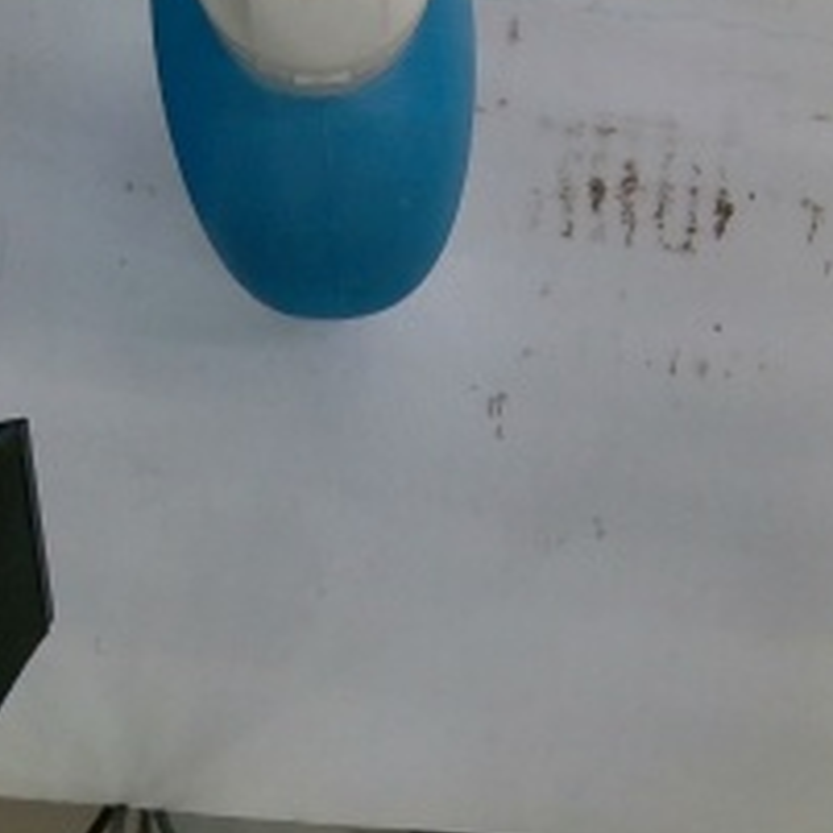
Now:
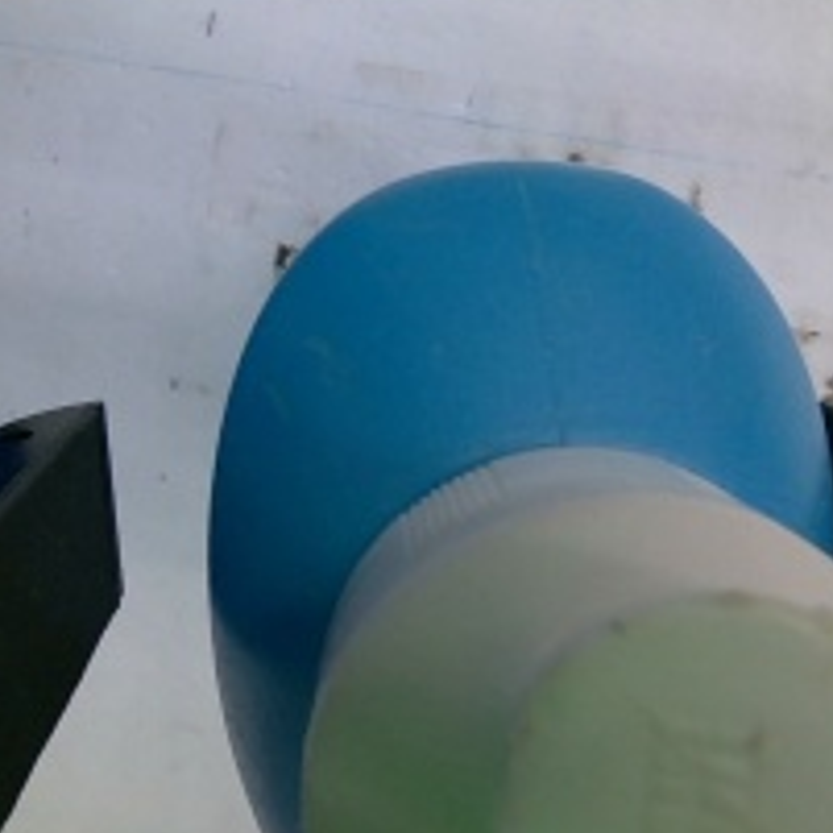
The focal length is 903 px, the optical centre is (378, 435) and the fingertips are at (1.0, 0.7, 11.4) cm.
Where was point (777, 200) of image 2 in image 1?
[575, 30]
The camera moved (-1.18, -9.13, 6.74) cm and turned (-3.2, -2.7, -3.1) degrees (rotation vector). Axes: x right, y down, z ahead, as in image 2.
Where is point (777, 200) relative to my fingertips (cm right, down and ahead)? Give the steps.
Same point in image 1: (575, 30)
Lens distortion: small
Without the rotation = (575, 30) rotated by (3.2, 2.7, 3.1) degrees = (650, -25)
Parallax in y = -25 - 200 = -225 px
Pixels from centre = -25 - 435 = -460 px
Depth = (focal length * move down - pixels from centre * move ahead) / parallax = (903 * (-9.13) - (-460) * 6.74) / (-225) = (-8244.39 - (-3100.4)) / (-225) = -5143.99 / (-225) = 22.9 cm
Right of the camera = (x - centre x) * depth / focal length = (777 - 378) * 22.9 / 903 = 10.1 cm
Down from the camera = (y - centre y) * depth / focal length = (200 - 435) * 22.9 / 903 = -6.0 cm
From the fingertips = (right, down, depth) - fingertips = (10.1, -6.0, 22.9) - (1.0, 0.7, 11.4) = (9.1, -6.7, 11.5) cm
Between the fingers? no
